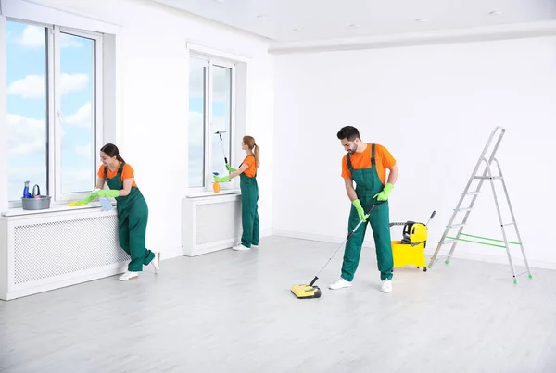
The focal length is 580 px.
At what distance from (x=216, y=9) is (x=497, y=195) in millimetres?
3756

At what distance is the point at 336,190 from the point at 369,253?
41.2 inches

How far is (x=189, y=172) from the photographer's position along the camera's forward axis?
704cm

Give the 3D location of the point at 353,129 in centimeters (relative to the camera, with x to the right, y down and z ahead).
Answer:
(64, -49, 491)

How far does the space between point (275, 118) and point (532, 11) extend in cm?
366

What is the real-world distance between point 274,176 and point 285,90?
1.23m

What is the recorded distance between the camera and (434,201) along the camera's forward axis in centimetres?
696

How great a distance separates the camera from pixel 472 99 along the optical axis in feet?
22.0

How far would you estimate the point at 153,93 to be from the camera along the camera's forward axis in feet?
20.1

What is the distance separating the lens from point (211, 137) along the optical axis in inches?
288

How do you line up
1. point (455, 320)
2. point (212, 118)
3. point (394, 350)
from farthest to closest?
point (212, 118), point (455, 320), point (394, 350)

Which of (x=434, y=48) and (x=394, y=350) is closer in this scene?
(x=394, y=350)

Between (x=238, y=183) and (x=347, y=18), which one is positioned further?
(x=238, y=183)

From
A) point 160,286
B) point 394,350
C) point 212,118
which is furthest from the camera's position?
point 212,118

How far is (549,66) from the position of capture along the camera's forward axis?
6254mm

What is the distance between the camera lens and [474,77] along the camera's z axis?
6.68 metres

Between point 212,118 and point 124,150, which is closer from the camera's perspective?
point 124,150

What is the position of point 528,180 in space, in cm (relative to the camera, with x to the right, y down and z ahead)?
(279, -7, 640)

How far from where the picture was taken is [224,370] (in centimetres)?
330

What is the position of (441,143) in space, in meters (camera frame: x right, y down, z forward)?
(1.96, -0.51, 6.90)

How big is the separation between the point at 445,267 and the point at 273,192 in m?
2.84

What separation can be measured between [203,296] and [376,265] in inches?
87.9

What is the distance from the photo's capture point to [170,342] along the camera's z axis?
3.74 metres
